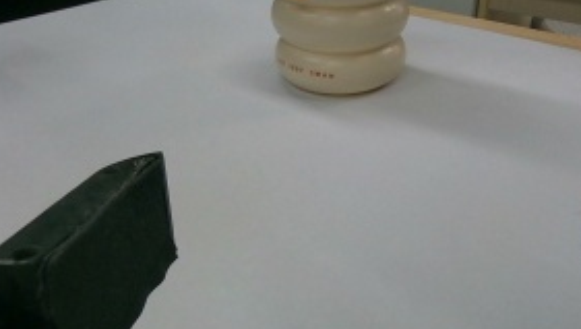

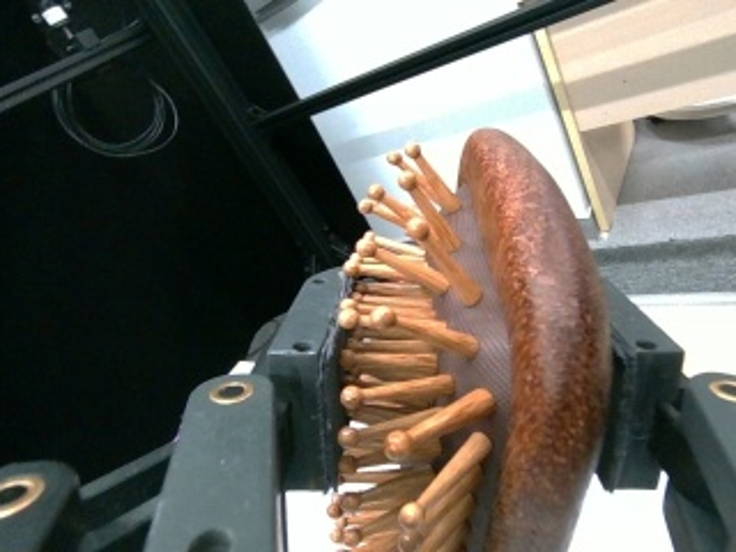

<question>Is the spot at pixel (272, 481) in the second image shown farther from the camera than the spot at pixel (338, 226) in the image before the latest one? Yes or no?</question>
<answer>No.</answer>
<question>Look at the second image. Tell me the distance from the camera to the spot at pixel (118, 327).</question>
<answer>50.0 inches.</answer>
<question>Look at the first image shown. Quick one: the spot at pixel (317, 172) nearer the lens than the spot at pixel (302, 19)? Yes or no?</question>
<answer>Yes.</answer>
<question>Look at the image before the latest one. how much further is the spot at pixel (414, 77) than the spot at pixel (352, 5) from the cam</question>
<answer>2.4 inches.</answer>
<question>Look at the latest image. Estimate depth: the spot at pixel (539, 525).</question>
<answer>2.8 inches.</answer>
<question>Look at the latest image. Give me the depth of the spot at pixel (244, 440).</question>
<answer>2.7 inches.</answer>
